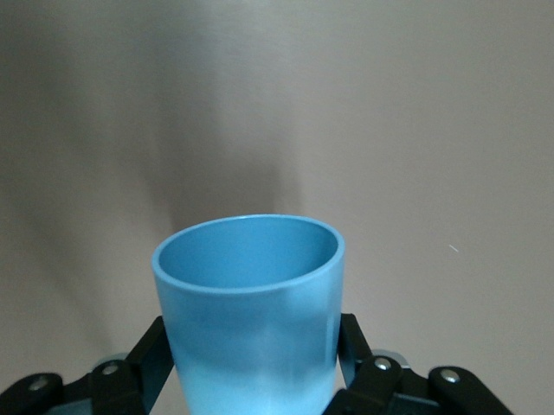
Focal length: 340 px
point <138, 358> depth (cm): 12
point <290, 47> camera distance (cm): 23
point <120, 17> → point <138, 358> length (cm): 21
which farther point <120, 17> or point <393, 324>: point <393, 324>
